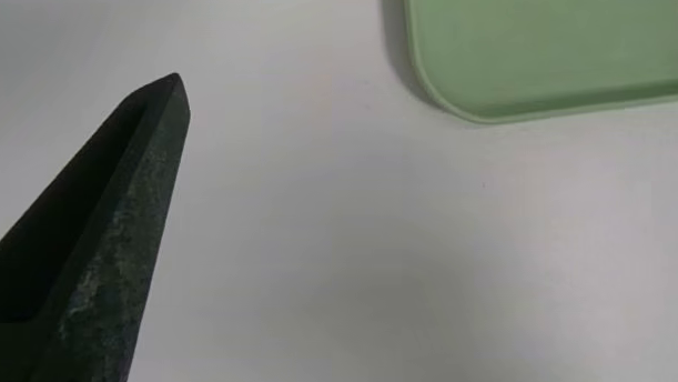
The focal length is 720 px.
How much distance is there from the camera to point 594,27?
11.76 inches

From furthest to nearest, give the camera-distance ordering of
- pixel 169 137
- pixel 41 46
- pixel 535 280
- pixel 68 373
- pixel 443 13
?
pixel 535 280, pixel 443 13, pixel 41 46, pixel 169 137, pixel 68 373

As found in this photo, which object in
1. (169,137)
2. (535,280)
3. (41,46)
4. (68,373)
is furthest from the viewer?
(535,280)

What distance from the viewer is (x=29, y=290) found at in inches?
3.30

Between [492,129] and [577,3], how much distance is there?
0.218ft

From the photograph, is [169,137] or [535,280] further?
[535,280]

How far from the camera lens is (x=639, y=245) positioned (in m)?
0.32

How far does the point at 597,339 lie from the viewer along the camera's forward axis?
324 mm

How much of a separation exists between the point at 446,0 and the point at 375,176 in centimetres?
7.7

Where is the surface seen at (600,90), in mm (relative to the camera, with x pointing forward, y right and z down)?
(304, 116, -44)

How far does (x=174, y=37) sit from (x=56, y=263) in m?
0.20

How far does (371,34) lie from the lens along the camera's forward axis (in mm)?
282

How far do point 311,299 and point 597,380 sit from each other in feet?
0.46

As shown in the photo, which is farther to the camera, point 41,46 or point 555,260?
point 555,260

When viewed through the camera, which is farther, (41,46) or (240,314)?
(240,314)

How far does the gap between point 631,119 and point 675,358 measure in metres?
0.12

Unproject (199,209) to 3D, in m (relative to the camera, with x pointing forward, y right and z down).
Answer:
(0.281, -0.052, 0.006)

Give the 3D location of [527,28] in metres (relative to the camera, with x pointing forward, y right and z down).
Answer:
(0.293, 0.080, -0.069)

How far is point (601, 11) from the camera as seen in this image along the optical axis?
29.9 centimetres

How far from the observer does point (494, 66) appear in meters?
0.29

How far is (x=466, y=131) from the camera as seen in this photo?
297 millimetres

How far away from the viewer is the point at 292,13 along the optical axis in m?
0.28

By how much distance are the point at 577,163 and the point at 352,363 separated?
12.9cm
